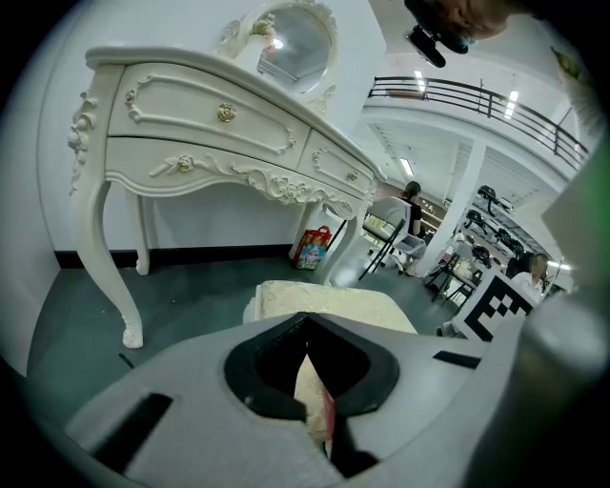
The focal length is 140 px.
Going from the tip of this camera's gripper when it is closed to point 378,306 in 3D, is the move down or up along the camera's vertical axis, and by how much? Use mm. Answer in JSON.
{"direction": "down", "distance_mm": 93}

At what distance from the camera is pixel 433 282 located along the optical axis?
1.575m

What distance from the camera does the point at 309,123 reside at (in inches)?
11.11

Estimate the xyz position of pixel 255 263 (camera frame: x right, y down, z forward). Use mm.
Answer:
(-325, 150, 912)

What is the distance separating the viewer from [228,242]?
0.776 meters

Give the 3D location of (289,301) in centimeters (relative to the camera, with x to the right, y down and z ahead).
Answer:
(-2.5, 9.6, 21.5)

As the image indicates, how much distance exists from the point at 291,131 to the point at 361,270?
1.386 metres

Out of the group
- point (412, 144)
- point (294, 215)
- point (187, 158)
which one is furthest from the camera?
point (412, 144)

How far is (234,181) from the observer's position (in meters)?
0.264

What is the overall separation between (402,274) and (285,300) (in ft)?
6.966

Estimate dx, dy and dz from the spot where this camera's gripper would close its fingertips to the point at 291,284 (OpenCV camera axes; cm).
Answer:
(-3.4, 2.8, 14.8)

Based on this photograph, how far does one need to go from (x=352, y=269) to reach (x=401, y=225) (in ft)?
1.973

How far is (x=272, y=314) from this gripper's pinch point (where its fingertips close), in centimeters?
11.1

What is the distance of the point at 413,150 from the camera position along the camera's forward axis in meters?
2.976

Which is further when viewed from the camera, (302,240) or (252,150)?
(302,240)

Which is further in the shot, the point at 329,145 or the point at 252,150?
the point at 329,145

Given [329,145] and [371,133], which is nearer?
[329,145]

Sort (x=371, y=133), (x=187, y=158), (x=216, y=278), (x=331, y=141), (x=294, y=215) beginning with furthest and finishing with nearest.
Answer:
(x=371, y=133)
(x=294, y=215)
(x=216, y=278)
(x=331, y=141)
(x=187, y=158)

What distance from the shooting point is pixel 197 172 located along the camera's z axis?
20.4 centimetres

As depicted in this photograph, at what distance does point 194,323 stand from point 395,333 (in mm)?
682

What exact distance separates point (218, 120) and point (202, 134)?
0.118 ft

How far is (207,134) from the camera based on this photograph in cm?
17.8

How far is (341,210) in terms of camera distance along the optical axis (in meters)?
0.524

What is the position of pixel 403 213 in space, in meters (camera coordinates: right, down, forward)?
(0.984, -0.269, 1.256)

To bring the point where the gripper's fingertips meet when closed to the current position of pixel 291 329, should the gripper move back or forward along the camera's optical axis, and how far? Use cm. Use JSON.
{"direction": "back", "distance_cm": 2.8}

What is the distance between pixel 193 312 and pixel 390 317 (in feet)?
2.312

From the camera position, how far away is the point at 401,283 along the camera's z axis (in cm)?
147.9
